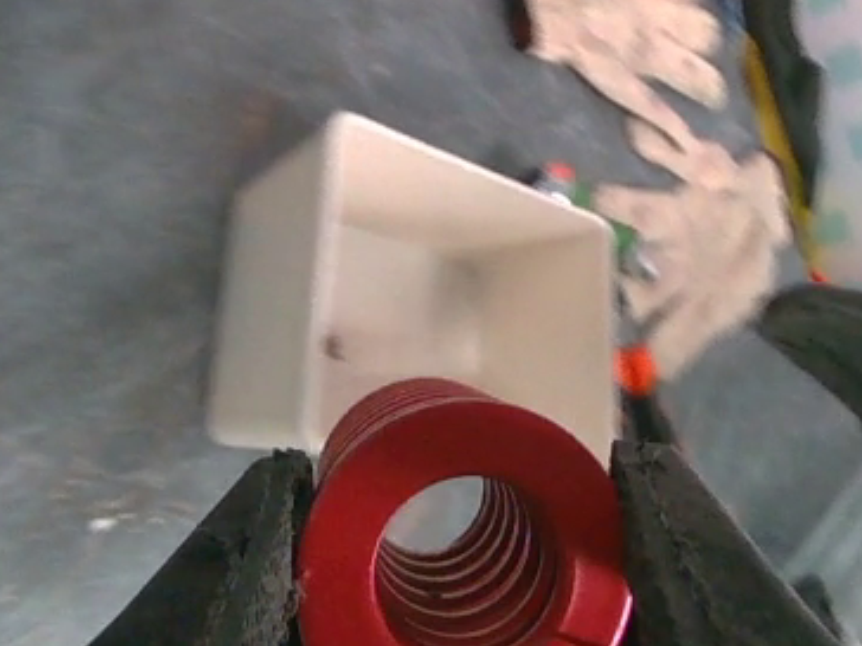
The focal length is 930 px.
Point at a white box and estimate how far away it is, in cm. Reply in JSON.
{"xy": [384, 263], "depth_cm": 38.9}
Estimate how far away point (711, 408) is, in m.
0.543
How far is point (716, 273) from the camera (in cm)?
58.2
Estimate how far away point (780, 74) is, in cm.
70.3
